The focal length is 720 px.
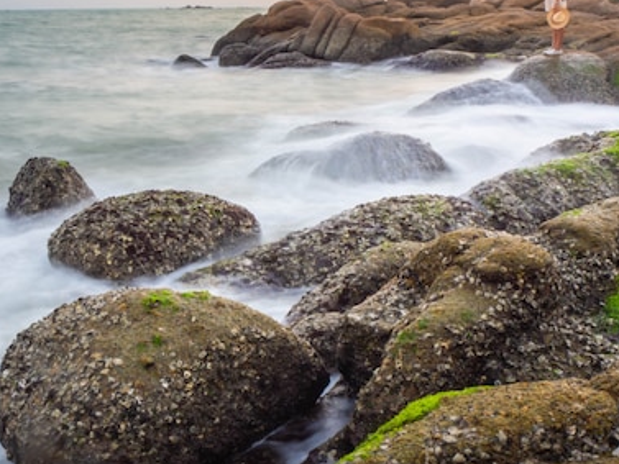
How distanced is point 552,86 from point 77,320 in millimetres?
14745

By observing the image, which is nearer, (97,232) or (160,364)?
(160,364)

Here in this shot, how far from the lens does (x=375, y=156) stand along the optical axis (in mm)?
12010

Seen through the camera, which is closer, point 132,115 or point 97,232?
point 97,232

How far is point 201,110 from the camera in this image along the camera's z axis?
2243 centimetres

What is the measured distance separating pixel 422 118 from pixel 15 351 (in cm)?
1285

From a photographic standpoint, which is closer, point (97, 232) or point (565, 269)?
point (565, 269)

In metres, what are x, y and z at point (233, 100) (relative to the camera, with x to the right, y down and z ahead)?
(-2.55, -4.45, 24.42)

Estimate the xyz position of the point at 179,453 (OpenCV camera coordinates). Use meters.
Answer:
(-0.82, 1.40, 4.58)

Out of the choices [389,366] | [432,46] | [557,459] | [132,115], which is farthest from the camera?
[432,46]

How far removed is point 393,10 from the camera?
4321 centimetres

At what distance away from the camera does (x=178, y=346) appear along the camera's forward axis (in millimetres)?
4871

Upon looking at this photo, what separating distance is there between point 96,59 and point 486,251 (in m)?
41.9

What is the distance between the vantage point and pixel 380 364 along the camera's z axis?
15.0 ft

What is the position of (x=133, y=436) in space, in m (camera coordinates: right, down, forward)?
(-1.09, 1.27, 4.49)

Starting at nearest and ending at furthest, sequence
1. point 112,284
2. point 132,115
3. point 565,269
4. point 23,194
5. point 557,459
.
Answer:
point 557,459 → point 565,269 → point 112,284 → point 23,194 → point 132,115

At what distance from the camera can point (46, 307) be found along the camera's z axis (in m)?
8.00

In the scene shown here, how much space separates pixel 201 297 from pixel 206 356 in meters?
0.60

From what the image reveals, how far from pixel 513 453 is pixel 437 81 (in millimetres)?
24389

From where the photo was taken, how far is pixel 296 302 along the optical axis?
7219 mm

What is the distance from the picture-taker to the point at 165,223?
8438 millimetres

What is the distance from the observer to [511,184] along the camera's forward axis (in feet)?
28.3

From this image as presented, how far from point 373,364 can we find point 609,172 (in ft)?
17.2
